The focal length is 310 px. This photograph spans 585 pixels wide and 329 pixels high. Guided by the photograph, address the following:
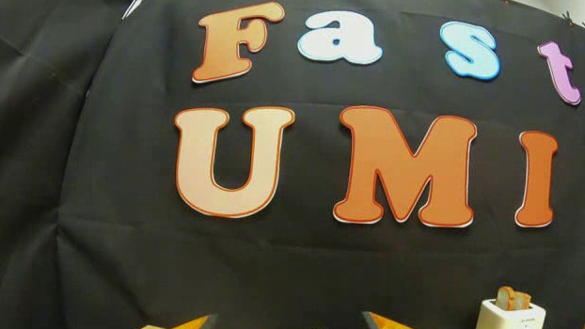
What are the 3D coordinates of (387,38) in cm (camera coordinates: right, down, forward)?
(27.7, -42.3, 77.8)

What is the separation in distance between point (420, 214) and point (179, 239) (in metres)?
0.567

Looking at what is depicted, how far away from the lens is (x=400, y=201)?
0.636 meters

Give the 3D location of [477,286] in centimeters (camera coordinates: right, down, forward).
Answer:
(45.9, 32.8, 58.1)

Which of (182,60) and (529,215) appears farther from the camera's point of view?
(182,60)

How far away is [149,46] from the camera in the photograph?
0.832 m

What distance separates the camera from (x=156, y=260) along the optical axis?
0.647 m

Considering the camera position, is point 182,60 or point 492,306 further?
point 182,60

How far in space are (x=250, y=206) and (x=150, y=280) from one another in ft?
1.113

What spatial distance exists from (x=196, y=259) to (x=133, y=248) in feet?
0.584

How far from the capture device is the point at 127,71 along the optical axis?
2.654 feet

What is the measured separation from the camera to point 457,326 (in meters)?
0.574

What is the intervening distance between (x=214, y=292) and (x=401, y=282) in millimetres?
435

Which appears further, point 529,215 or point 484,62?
point 484,62

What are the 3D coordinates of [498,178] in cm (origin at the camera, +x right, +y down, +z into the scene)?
(52.2, 2.7, 63.2)

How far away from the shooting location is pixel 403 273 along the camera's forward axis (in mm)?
612

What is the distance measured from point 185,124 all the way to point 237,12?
47.8cm

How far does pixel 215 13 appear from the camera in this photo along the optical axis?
87.2 centimetres

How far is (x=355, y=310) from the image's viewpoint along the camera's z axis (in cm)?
60.0

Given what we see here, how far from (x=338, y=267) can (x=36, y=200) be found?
790 mm

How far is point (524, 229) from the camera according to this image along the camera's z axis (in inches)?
22.83
